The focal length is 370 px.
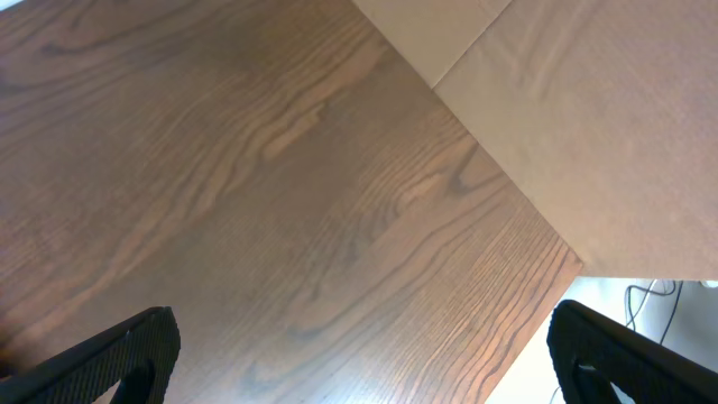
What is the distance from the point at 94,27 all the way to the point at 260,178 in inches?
11.55

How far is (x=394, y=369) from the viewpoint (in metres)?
0.482

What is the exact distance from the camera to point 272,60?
0.525m

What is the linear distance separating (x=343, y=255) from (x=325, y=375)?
0.153 m

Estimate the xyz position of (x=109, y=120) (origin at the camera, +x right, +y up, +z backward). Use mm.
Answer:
(-311, 101, -456)

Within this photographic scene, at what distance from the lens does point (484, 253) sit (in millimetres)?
547

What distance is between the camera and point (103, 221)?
43.3 centimetres

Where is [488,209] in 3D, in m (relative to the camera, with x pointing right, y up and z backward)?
(0.206, -0.014, -0.564)

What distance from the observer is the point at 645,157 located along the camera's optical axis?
38.9 centimetres

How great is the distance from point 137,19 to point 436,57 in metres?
0.417

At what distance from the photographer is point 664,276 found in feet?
1.572

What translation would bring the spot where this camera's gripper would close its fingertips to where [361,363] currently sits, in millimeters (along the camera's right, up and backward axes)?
(8, -177, -379)

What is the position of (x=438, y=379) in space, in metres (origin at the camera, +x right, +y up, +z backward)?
(0.112, -0.245, -0.494)

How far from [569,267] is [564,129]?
251 mm

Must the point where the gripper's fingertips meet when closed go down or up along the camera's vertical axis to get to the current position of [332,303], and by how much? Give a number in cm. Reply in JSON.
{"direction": "down", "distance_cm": 10.1}

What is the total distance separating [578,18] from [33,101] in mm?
618

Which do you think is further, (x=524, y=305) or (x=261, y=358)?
(x=524, y=305)

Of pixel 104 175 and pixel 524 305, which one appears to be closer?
pixel 104 175

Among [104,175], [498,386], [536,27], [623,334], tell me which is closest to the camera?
[623,334]

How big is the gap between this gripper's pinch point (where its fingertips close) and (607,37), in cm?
39.1

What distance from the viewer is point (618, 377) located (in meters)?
0.071

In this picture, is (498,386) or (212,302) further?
(498,386)

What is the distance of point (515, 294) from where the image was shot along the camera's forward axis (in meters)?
0.547

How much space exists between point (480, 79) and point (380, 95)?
0.479 feet

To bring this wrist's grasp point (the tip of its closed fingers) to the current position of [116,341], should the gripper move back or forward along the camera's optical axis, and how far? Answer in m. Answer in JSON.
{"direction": "back", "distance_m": 0.023}

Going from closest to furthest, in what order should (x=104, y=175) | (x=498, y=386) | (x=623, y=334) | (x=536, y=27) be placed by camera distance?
(x=623, y=334)
(x=536, y=27)
(x=104, y=175)
(x=498, y=386)

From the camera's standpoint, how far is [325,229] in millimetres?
496
